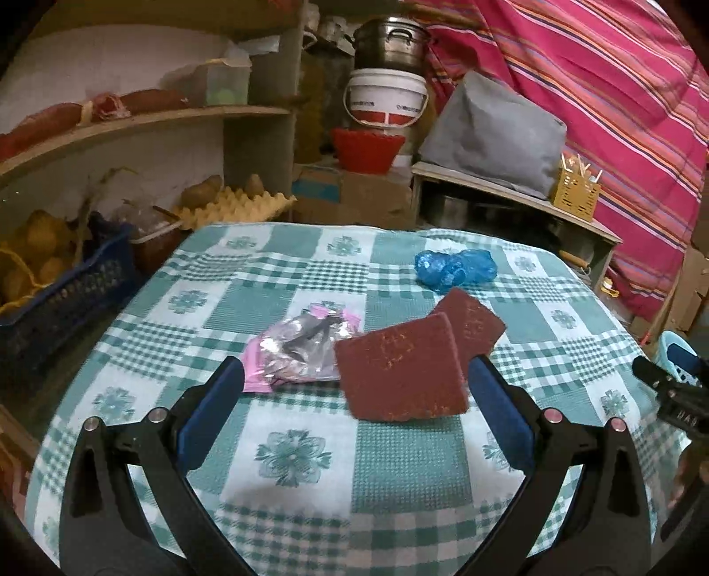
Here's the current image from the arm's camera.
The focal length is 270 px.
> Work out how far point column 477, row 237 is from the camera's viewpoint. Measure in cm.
Approximately 44.8 centimetres
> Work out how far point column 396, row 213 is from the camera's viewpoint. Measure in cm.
Approximately 70.4 centimetres
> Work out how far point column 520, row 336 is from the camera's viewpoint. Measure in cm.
Approximately 26.6 centimetres
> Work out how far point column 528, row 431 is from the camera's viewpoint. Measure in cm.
Approximately 5.8 centimetres
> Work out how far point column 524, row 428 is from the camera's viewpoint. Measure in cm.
Approximately 6.0 centimetres
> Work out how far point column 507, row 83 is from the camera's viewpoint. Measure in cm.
Approximately 76.4 centimetres
